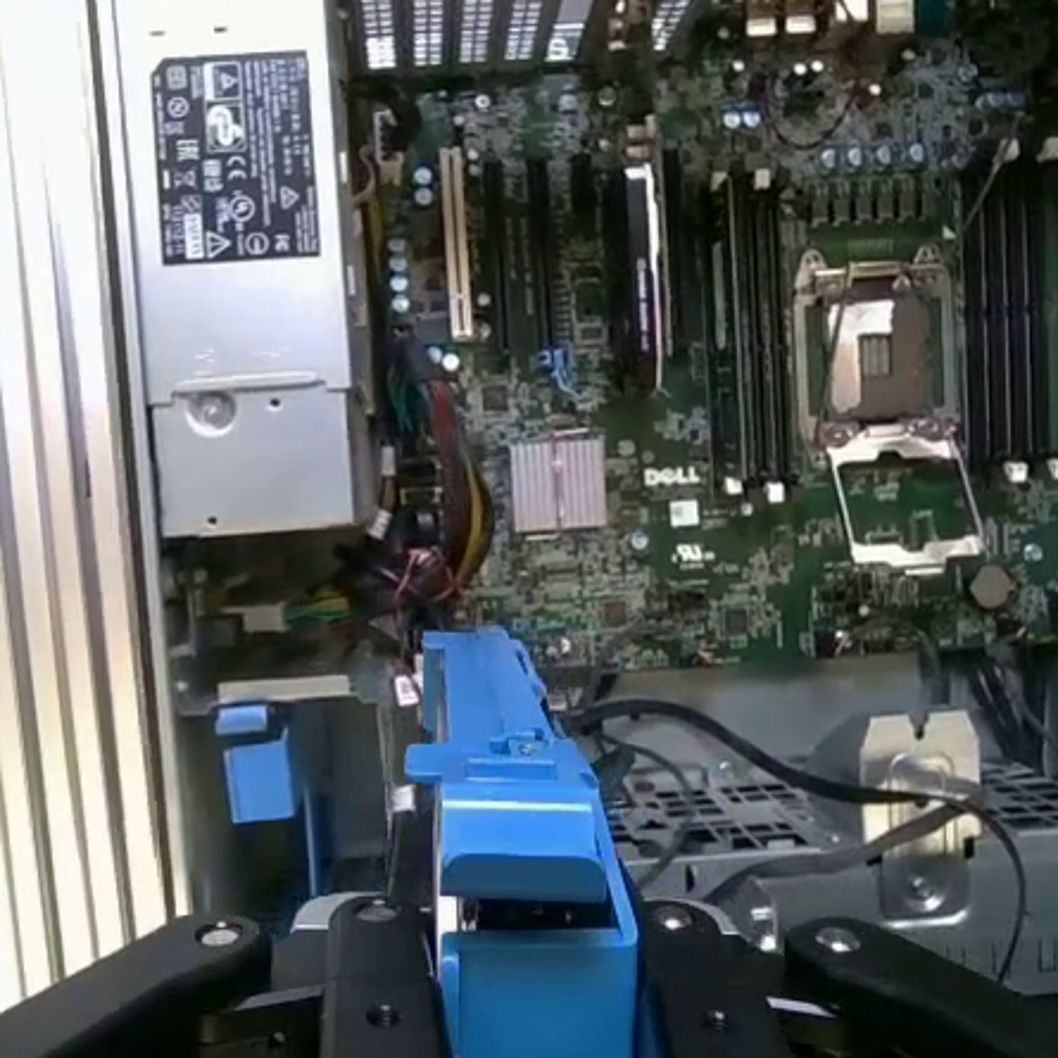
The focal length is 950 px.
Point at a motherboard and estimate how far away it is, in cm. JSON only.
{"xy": [733, 298], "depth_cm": 44.4}
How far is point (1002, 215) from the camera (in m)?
0.45
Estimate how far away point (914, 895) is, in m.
0.38
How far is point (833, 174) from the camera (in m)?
0.45
